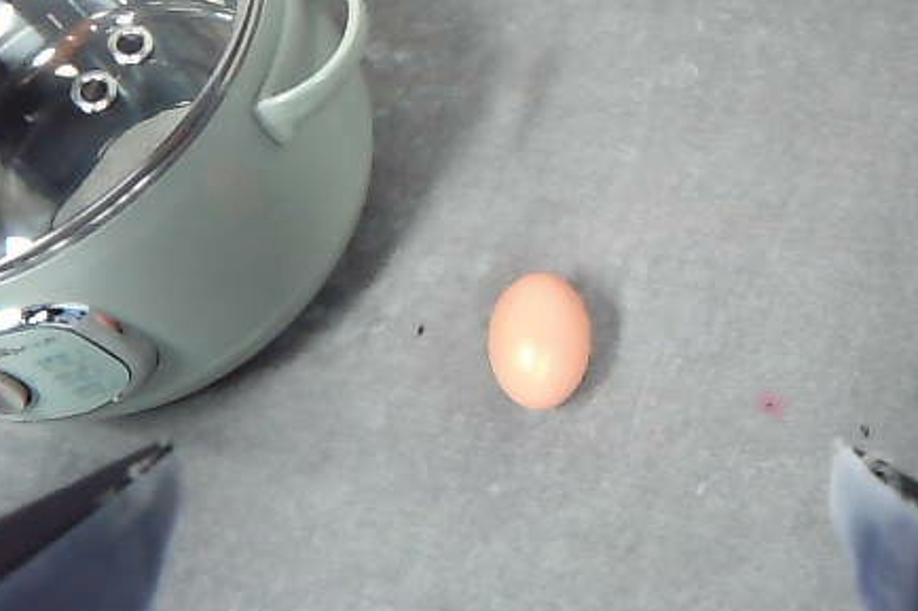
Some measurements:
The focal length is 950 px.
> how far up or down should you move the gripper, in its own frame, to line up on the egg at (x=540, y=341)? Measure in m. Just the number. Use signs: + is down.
0.09
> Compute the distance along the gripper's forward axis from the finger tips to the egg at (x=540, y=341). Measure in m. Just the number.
0.24
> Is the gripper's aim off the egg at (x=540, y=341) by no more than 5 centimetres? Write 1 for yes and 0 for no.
0
